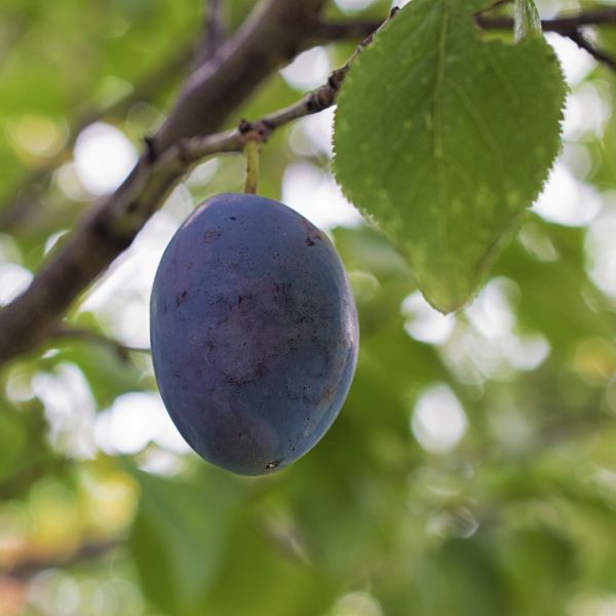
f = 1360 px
Prompt: gripper aperture needed for the plum, in inches?
Response: 1.2

Prompt: Can you tell how far the plum stem is from the camera, in inches?
Response: 8.5

Prompt: How far away from the viewer does the thin twig at (98,340) sit, in inches?
Response: 11.1

Prompt: I want to know how far the plum is from the camera. I need it in inches.
Response: 7.9

